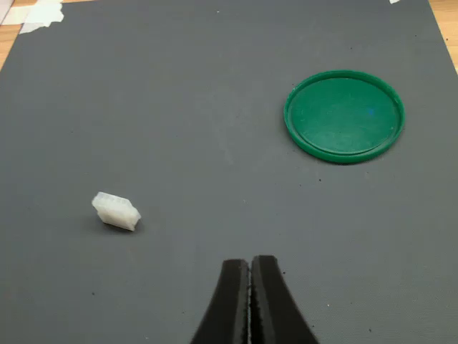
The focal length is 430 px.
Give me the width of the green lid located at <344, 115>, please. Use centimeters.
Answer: 8.7 cm
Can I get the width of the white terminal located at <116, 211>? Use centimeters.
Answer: 1.9 cm
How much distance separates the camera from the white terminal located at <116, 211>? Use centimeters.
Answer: 28.4 cm
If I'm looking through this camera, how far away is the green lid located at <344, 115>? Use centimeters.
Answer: 32.9 cm
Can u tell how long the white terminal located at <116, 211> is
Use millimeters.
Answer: 33 mm
